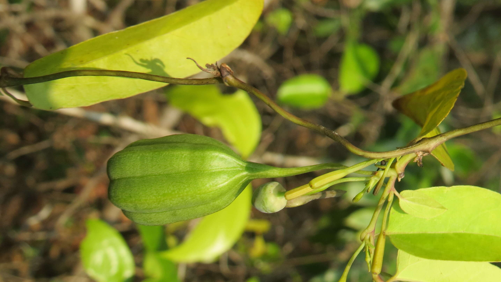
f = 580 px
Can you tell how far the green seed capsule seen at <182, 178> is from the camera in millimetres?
127 mm.
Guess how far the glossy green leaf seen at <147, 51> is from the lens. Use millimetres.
134 mm.
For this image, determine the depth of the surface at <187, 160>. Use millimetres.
128 mm.
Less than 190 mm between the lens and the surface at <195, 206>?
Yes.
